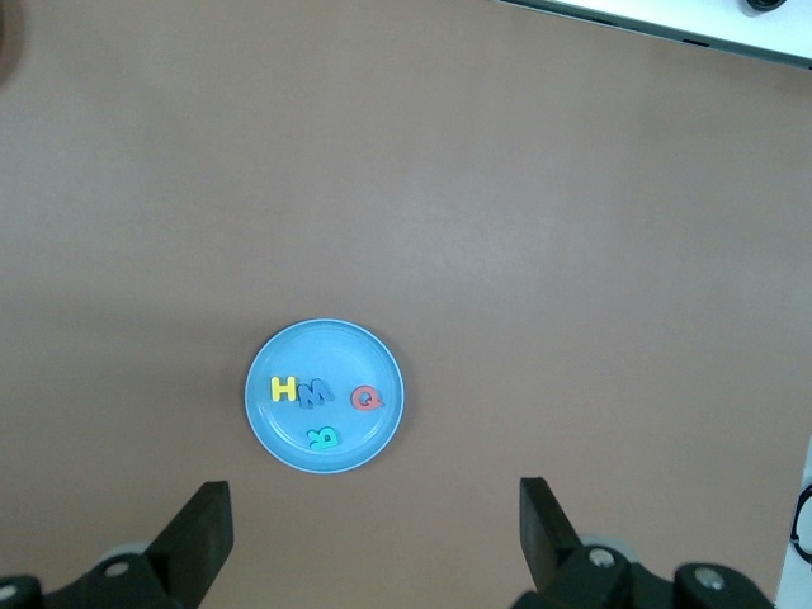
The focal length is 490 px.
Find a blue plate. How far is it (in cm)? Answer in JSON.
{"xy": [325, 381], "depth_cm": 63.1}
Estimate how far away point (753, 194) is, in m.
0.66
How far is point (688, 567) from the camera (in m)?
0.10
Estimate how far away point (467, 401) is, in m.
0.65
